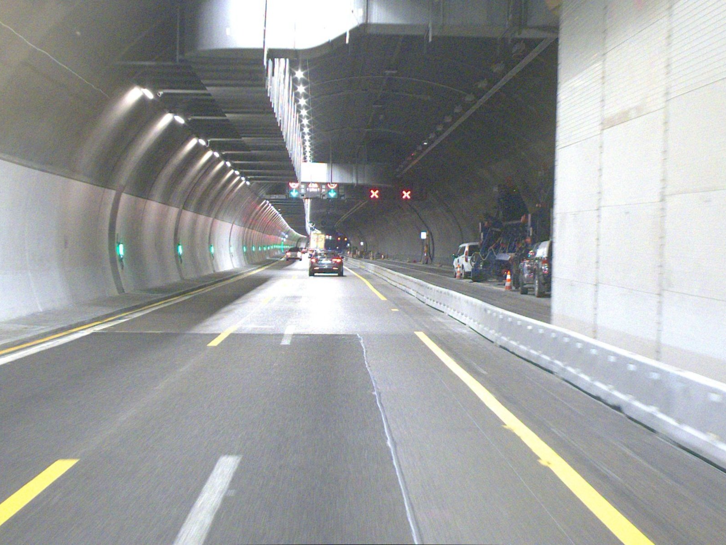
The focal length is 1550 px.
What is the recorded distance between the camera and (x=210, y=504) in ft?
29.9

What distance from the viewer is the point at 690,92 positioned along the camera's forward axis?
16.1m

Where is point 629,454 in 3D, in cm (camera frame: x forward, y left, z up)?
(1142, -195, -133)

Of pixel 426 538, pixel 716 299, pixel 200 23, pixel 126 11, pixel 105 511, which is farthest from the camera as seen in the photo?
pixel 200 23

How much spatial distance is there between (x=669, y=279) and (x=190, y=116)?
96.2 ft

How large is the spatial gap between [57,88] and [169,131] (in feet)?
54.3

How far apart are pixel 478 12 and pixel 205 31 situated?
218 inches

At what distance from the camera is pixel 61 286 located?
34.3 metres

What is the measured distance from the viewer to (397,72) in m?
59.7

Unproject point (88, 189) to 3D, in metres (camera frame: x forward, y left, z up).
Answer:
(37.85, 6.70, 2.00)

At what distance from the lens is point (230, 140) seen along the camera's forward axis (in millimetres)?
57226

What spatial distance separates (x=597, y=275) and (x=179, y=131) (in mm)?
27418

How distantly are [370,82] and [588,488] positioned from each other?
54008 mm

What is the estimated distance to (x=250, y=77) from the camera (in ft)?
117

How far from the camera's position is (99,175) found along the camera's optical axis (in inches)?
1529

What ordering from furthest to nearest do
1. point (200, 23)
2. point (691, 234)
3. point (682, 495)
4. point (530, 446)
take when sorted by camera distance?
point (200, 23) → point (691, 234) → point (530, 446) → point (682, 495)

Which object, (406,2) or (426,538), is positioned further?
(406,2)

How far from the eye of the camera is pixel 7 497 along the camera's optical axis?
935 cm

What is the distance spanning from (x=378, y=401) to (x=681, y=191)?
4.09m

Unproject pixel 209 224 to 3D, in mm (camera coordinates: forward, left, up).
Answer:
(74272, 7349, 2285)

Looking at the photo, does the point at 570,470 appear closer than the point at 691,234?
Yes

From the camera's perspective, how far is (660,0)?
59.0ft

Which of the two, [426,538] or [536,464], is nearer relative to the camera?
[426,538]
